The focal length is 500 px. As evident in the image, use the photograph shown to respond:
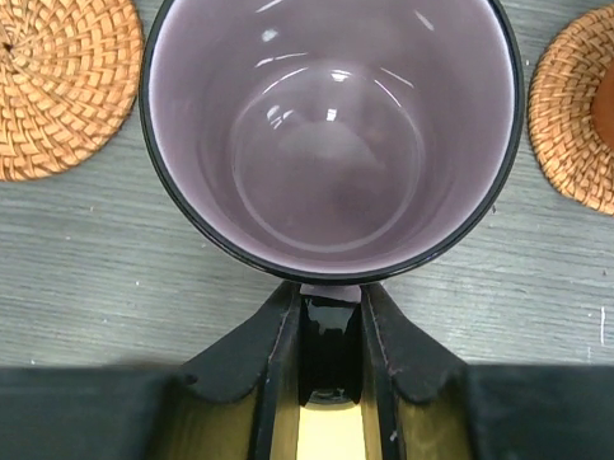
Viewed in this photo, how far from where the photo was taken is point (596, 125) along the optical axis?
8.06 inches

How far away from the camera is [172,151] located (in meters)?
0.119

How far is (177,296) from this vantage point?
0.222 meters

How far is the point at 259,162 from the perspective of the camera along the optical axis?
0.508 ft

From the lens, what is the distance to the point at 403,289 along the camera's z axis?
0.222 metres

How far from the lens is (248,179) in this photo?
0.153 meters

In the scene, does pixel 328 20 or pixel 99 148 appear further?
pixel 99 148

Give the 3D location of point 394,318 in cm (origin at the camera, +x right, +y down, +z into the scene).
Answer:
(1.9, 1.9, 10.6)

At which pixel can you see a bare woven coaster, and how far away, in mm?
[34, 45], 213 mm

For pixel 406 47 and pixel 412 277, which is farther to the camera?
pixel 412 277

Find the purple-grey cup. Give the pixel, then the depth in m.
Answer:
[327,108], 0.157 m

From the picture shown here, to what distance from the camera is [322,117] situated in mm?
158

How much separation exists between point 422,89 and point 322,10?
0.036 metres

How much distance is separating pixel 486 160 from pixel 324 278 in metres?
0.048

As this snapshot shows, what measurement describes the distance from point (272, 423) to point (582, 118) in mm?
210

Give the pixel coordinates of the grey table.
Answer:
(66,261)

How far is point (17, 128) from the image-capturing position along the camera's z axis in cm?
21.4

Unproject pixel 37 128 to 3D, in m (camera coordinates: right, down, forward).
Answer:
(-0.112, -0.042, 0.213)

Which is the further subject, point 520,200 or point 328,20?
point 520,200

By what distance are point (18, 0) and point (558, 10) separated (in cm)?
23.4
